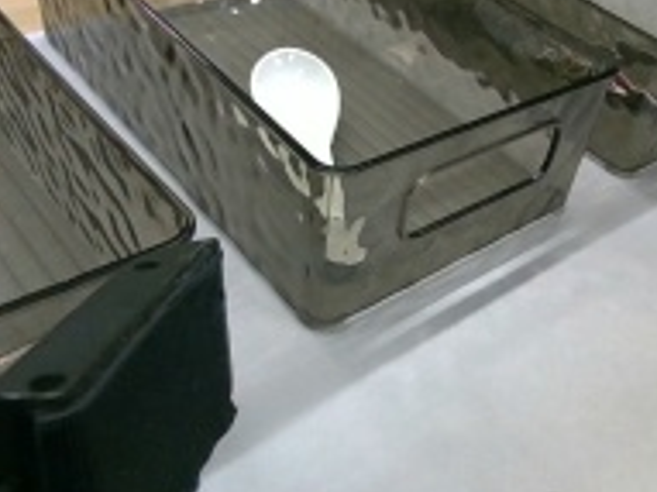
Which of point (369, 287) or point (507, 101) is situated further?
point (507, 101)

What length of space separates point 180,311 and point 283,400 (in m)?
0.182

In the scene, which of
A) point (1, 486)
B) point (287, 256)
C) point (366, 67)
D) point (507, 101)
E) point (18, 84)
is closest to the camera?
point (1, 486)

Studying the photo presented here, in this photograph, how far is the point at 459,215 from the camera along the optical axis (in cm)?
29.3

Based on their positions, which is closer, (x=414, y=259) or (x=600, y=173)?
(x=414, y=259)

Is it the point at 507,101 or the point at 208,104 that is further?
the point at 507,101

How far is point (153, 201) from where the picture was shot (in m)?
0.228

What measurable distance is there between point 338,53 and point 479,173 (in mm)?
127

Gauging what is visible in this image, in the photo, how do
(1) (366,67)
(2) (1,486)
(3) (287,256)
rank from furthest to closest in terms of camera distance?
1. (1) (366,67)
2. (3) (287,256)
3. (2) (1,486)

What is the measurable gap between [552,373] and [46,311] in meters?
0.176

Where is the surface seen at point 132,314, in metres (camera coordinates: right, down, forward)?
(-0.019, 0.007, 0.080)

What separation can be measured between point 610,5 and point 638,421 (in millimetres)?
345

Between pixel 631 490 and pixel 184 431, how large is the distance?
0.668 feet

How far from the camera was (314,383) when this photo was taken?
0.878 ft

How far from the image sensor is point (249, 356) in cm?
27.5

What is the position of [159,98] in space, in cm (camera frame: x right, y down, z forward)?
(-6.7, -6.1, 32.1)

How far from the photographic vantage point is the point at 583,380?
0.895ft

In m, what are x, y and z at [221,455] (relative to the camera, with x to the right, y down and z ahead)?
(-0.032, 0.066, 0.246)

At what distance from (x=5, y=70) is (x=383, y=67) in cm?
20.0

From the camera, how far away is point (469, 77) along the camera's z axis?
0.377 metres

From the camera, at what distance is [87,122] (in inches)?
9.80

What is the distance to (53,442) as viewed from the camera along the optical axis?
6.6 cm

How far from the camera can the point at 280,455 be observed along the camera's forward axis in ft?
0.807
